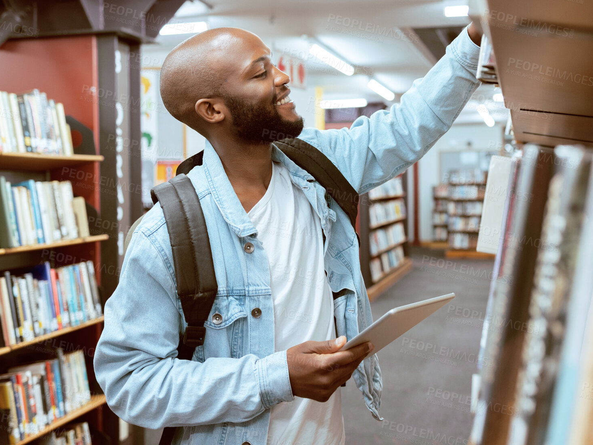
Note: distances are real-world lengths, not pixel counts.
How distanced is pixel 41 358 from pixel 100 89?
1468mm

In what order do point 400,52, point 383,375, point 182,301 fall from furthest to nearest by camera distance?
point 400,52, point 383,375, point 182,301

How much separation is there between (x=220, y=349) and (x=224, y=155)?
49cm

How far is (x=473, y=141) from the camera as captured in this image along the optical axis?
486 inches

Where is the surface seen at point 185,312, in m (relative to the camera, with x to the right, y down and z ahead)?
(-0.23, 0.19, 1.04)

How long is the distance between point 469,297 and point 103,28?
5421mm

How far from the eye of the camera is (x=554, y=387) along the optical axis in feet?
0.75

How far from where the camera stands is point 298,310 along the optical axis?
117cm

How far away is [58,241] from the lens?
245cm

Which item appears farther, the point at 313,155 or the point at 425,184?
the point at 425,184

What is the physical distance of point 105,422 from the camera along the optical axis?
2.81 metres

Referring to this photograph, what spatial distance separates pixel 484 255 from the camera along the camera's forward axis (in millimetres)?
10239

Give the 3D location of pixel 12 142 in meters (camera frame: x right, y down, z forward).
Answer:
(-1.30, -0.37, 2.27)

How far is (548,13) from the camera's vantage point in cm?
31

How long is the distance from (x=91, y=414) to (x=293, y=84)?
3959mm

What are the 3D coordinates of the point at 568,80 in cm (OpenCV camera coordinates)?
(25, -13, 44)

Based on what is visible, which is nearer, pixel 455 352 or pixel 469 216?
pixel 455 352

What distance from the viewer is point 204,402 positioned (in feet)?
3.27

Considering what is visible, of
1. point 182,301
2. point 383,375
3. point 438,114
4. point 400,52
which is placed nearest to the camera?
point 182,301

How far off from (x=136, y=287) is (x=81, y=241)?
170 cm

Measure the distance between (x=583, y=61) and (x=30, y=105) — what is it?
252 cm

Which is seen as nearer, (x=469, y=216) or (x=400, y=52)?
(x=400, y=52)

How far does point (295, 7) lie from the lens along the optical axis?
486 centimetres
